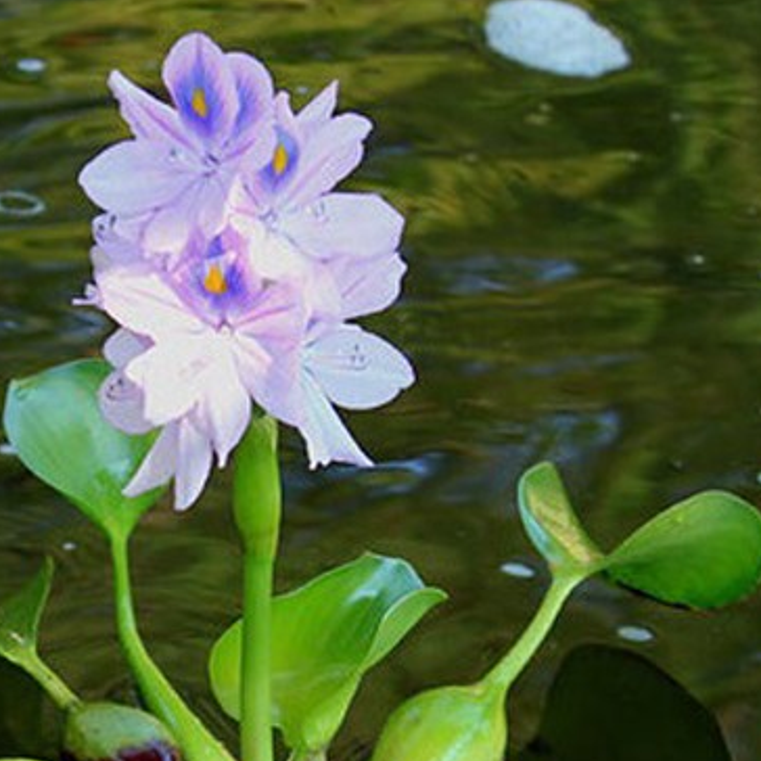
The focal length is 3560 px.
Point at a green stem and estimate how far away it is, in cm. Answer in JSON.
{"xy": [256, 634], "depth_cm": 89.6}
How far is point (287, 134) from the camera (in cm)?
82.9
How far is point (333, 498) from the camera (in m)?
1.157
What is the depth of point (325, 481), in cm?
116.8
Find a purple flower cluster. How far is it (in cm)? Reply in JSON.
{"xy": [237, 268], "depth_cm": 82.0}
